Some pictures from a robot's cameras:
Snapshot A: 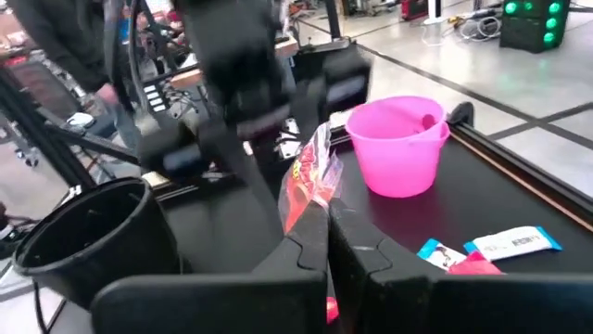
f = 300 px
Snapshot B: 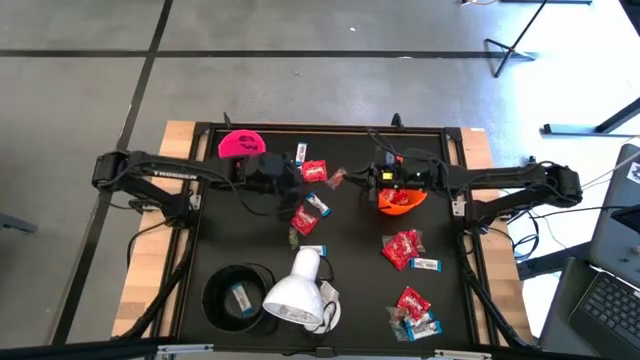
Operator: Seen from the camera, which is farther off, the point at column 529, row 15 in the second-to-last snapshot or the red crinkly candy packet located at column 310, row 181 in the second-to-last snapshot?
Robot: The point at column 529, row 15 in the second-to-last snapshot
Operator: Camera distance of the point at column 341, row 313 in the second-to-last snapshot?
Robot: 8.4 centimetres
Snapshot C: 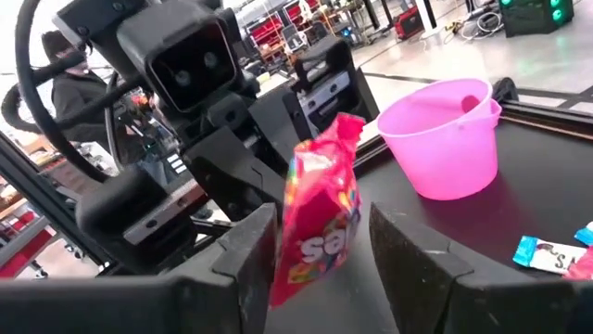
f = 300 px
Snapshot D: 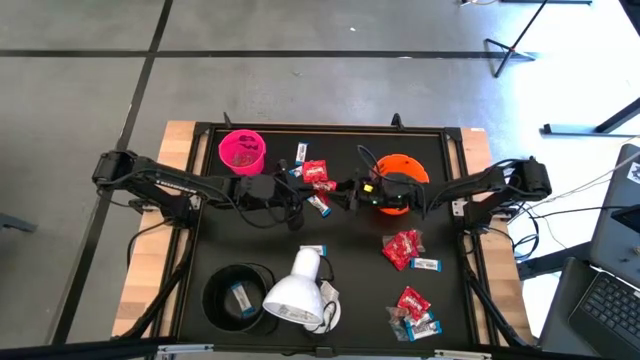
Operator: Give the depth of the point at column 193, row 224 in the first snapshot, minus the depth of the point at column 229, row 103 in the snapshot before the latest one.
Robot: 39.0 centimetres
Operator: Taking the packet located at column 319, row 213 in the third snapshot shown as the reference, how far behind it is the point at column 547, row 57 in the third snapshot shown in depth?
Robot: 220.0 centimetres
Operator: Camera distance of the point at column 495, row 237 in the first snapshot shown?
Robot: 36.1 centimetres
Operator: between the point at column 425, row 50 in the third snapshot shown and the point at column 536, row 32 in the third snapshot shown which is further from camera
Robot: The point at column 425, row 50 in the third snapshot shown
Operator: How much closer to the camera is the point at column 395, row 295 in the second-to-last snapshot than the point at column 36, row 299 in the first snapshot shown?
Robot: 38.9 centimetres
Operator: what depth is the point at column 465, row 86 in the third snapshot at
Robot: 41.2 centimetres
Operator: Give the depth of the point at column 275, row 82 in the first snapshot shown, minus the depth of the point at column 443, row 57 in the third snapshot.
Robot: -325.4 centimetres
